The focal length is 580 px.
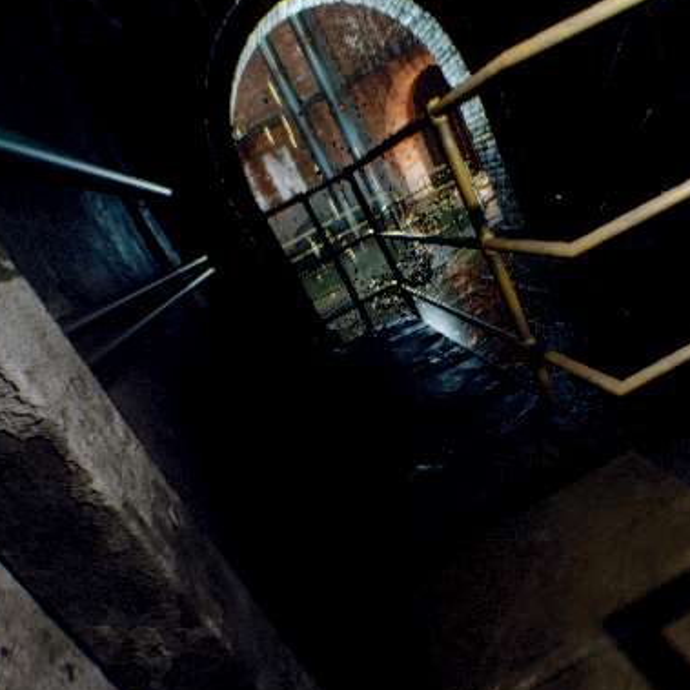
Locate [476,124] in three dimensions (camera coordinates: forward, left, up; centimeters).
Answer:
(849, -189, 303)

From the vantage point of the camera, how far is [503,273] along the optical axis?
231cm

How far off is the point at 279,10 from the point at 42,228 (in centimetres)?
664

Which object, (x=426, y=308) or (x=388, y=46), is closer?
(x=426, y=308)

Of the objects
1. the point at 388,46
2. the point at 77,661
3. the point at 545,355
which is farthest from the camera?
the point at 388,46

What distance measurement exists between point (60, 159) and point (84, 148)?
1256mm

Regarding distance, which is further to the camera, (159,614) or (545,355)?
(545,355)

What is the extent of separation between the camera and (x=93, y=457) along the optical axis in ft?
3.45

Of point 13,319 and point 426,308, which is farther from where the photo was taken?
point 426,308

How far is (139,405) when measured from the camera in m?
2.07

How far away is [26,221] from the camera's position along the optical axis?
202cm

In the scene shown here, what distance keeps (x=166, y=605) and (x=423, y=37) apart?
8758mm

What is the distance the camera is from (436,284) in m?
10.5

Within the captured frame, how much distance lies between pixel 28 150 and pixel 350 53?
2116 centimetres

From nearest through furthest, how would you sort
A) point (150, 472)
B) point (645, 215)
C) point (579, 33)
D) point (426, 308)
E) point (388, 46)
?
point (150, 472), point (579, 33), point (645, 215), point (426, 308), point (388, 46)

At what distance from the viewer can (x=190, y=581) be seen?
3.69 ft

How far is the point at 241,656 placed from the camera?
3.73ft

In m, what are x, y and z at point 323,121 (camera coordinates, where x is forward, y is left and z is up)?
(21.93, 0.60, 7.67)

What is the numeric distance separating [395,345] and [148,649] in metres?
3.45

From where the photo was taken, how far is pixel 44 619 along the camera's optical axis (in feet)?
3.43

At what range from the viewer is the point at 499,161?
27.0 ft

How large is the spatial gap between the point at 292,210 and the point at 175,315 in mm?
19767

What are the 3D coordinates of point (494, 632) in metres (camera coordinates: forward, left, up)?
(1.42, -0.40, -0.76)
